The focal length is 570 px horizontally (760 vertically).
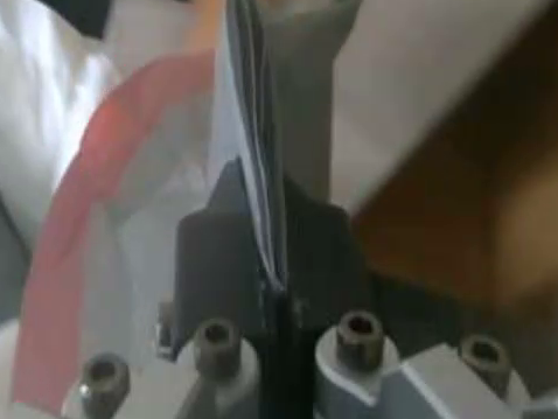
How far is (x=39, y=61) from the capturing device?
0.663 metres

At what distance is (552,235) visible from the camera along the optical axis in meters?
0.599

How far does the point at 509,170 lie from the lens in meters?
0.664

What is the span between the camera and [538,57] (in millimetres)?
654

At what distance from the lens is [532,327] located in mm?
654

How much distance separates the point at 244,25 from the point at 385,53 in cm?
26.8

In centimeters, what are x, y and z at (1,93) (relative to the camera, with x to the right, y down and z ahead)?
(-34.5, -10.8, 66.2)

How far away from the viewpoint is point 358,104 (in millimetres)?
425

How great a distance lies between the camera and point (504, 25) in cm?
36.7

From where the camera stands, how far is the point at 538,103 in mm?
643

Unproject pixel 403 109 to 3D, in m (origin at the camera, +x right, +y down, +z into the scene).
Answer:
(0.088, -0.055, 0.427)

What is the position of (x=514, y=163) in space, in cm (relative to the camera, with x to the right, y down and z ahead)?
(25.4, -3.8, 66.0)

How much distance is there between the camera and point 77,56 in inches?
26.35
